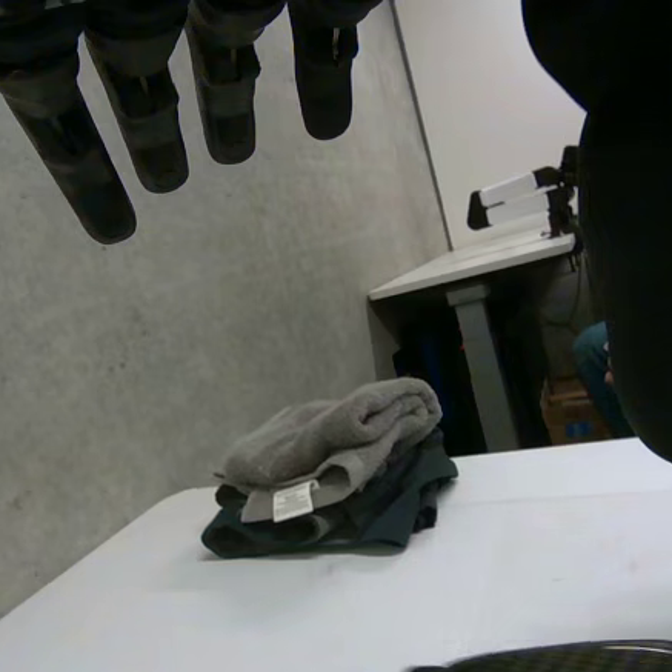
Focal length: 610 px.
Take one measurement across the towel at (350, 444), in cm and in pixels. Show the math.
Physical size ≈ 24.7 cm
Opposite edges: (225, 481), (440, 418)
Size in the image = √((440 - 225)² + (481 - 418)²) = 224 px
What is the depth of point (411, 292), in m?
1.942
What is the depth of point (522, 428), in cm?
176.1
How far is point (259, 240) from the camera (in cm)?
129.5
